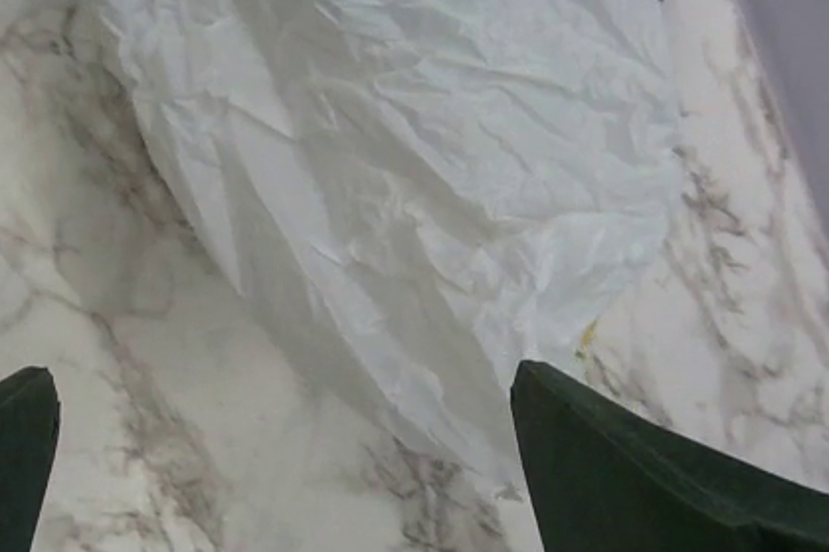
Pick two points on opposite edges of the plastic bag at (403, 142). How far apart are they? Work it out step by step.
True size ≈ 14.7 cm
Edges: (147, 142), (673, 142)
Size in the image = 673 − 147 = 526 px
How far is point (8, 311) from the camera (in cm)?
37.2
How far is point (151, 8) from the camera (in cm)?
21.5
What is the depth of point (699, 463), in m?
0.093
